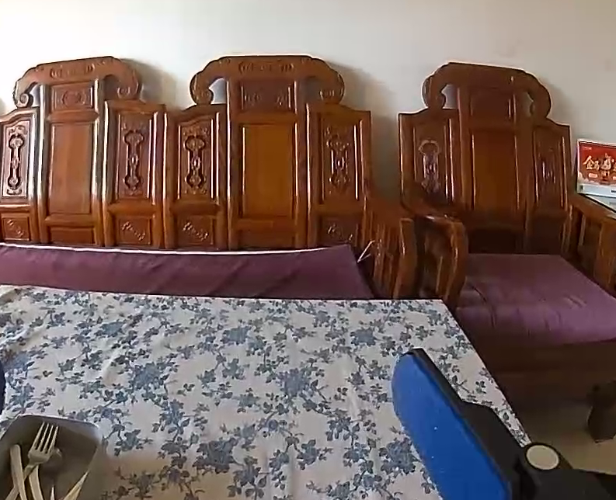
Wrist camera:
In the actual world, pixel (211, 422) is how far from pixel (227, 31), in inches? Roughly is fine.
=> 54 in
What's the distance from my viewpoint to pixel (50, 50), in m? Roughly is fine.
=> 1.50 m
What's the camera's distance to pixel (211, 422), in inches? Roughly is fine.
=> 24 in
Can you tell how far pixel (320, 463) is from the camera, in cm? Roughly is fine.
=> 56 cm
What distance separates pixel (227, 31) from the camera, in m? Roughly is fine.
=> 1.53 m
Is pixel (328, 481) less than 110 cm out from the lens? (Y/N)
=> Y
